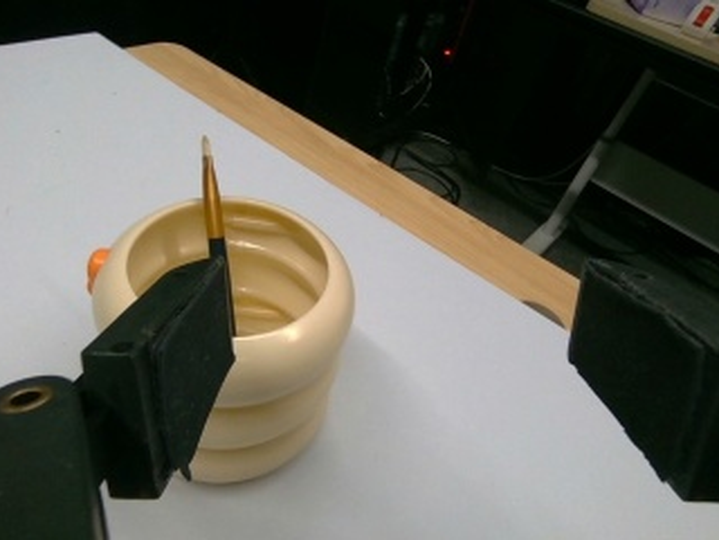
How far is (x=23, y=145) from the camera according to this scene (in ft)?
1.23

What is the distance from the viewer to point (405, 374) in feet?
0.97

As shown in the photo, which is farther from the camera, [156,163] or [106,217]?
[156,163]

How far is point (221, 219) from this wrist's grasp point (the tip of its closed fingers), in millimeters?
127

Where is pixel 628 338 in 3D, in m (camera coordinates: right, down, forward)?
(0.045, 0.012, 0.082)

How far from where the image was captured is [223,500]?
0.731 feet

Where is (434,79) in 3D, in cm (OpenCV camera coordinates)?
(29.3, -74.2, 190.4)

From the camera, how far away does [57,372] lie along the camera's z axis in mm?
255

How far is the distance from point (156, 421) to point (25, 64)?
1.735ft

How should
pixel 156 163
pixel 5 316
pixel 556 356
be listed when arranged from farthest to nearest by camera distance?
1. pixel 156 163
2. pixel 556 356
3. pixel 5 316

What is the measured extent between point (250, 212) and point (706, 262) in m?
2.06

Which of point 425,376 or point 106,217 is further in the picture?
point 106,217

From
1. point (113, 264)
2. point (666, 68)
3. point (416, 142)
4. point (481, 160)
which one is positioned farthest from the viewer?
point (416, 142)

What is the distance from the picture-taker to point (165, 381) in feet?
0.23

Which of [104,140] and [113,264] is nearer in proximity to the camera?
[113,264]

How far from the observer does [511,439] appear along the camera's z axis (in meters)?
0.28

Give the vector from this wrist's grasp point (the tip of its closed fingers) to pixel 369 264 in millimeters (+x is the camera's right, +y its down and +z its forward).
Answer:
(-1, -11, 248)

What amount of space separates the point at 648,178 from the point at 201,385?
66.11 inches

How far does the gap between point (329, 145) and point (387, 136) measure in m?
1.41

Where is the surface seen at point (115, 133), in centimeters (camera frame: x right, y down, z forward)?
(-20.5, -11.5, 40.9)

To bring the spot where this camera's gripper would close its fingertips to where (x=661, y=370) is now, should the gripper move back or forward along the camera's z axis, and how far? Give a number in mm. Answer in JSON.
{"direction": "back", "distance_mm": 38}

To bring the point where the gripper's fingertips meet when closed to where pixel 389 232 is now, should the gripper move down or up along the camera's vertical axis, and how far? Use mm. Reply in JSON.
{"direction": "up", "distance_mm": 36}

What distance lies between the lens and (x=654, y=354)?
7.6 cm

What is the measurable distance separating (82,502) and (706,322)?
0.08 m

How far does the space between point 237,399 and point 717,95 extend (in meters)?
0.96

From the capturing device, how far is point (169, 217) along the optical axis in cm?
21.0

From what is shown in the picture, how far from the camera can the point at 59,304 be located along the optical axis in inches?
11.04
